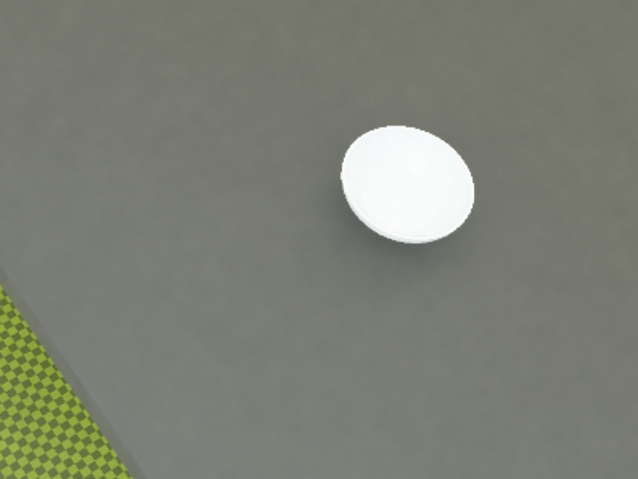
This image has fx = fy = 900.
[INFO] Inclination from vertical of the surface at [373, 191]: 90°
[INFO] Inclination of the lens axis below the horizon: 57°
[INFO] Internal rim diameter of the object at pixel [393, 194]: 3.4 inches
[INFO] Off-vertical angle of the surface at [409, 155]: 48°
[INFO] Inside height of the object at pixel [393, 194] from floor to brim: 0.9 inches
